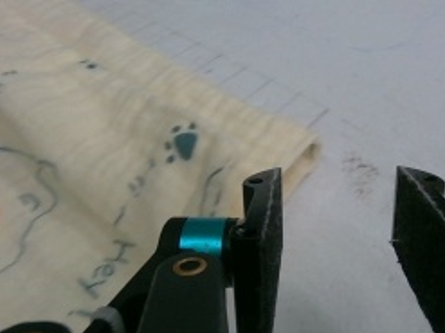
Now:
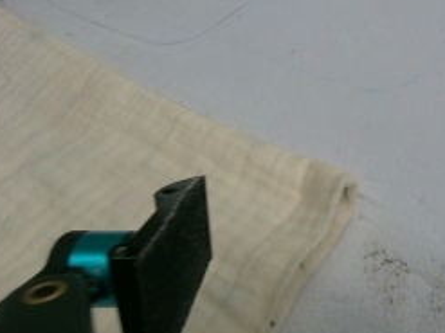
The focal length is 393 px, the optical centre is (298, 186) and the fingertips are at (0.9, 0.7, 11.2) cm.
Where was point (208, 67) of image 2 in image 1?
[224, 19]
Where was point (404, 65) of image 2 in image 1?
[391, 34]
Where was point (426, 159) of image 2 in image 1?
[400, 102]
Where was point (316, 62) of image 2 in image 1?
[317, 24]
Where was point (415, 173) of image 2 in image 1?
[390, 111]
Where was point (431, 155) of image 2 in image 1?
[405, 100]
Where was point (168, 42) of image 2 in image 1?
out of view
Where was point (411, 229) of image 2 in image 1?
[383, 147]
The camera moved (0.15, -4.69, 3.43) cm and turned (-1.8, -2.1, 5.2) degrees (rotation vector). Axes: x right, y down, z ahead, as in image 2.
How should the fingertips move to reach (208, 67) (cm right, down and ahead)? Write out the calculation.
Same point in image 1: (224, 19)
Lens distortion: small
Corrected for the turn = (224, 19) rotated by (1.8, 2.1, -5.2) degrees = (222, 12)
Disparity in y = 12 - 67 = -55 px
Pixels from centre = 12 - 186 = -174 px
Depth = (focal length * move down - pixels from centre * move ahead) / disparity = (393 * (-4.69) - (-174) * 3.43) / (-55) = (-1843.17 - (-596.82)) / (-55) = -1246.35 / (-55) = 22.7 cm
Right of the camera = (x - centre x) * depth / focal length = (208 - 298) * 22.7 / 393 = -5.2 cm
Down from the camera = (y - centre y) * depth / focal length = (67 - 186) * 22.7 / 393 = -6.9 cm
Offset = (right, down, depth) - fingertips = (-5.2, -6.9, 22.7) - (0.9, 0.7, 11.2) = (-6.1, -7.6, 11.5) cm
Would closing now pinch that exact spot? no
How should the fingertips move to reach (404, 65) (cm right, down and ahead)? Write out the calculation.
Same point in image 1: (391, 34)
Lens distortion: small
Corrected for the turn = (391, 34) rotated by (1.8, 2.1, -5.2) degrees = (393, 10)
Disparity in y = 10 - 65 = -55 px
Pixels from centre = 10 - 186 = -176 px
Depth = (focal length * move down - pixels from centre * move ahead) / disparity = (393 * (-4.69) - (-176) * 3.43) / (-55) = (-1843.17 - (-603.68)) / (-55) = -1239.49 / (-55) = 22.5 cm
Right of the camera = (x - centre x) * depth / focal length = (404 - 298) * 22.5 / 393 = 6.1 cm
Down from the camera = (y - centre y) * depth / focal length = (65 - 186) * 22.5 / 393 = -6.9 cm
Offset = (right, down, depth) - fingertips = (6.1, -6.9, 22.5) - (0.9, 0.7, 11.2) = (5.2, -7.6, 11.3) cm
Would closing now pinch that exact spot? no
